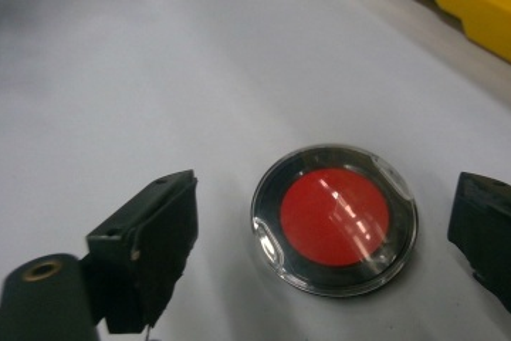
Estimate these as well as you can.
Operator: Tell me the distance from the viewpoint to the red disc at column 335, row 222. Answer in centimeters.
Robot: 11.3 cm
Operator: will need to grip the red disc at column 335, row 222, how wide is it
Answer in centimeters.
Robot: 3.9 cm
